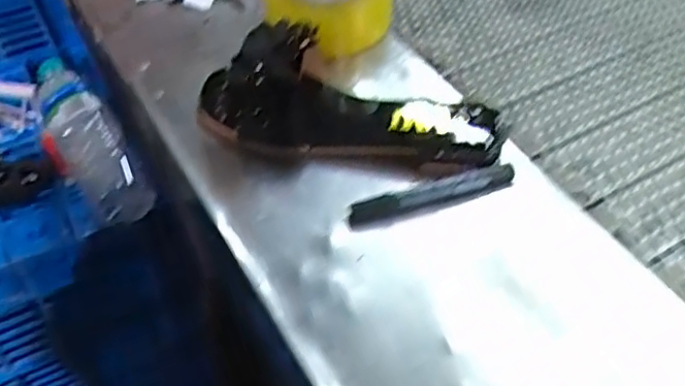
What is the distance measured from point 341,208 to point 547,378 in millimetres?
190

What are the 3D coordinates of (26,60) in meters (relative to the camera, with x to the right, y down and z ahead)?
(-0.397, -0.166, 0.828)

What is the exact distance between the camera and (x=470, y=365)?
1.416 feet

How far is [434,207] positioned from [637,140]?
221 millimetres

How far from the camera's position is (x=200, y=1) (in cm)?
69.3

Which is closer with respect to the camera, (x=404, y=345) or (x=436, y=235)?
(x=404, y=345)

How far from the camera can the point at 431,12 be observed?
0.736 metres

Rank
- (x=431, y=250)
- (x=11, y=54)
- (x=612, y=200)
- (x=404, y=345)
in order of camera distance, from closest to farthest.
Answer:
(x=404, y=345)
(x=431, y=250)
(x=612, y=200)
(x=11, y=54)

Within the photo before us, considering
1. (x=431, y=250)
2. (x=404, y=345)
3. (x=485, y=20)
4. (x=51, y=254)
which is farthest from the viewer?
(x=485, y=20)

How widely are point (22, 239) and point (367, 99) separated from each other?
1.169 feet

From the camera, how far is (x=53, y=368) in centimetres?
75.9

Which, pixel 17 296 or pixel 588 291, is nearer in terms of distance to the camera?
pixel 588 291

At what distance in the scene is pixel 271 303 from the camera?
17.95 inches

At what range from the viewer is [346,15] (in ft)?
1.948

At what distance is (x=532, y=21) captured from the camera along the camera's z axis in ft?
2.377

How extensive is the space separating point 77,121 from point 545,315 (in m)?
0.461

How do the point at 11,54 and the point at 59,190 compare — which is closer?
the point at 59,190

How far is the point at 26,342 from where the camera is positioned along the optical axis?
698mm

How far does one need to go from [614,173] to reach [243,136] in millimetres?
319

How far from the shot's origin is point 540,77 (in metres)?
0.657

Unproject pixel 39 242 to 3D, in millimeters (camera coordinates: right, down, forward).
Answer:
(-287, 47, 626)

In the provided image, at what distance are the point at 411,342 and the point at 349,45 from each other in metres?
0.294

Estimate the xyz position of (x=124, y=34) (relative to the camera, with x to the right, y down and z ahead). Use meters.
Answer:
(-0.217, -0.158, 0.656)
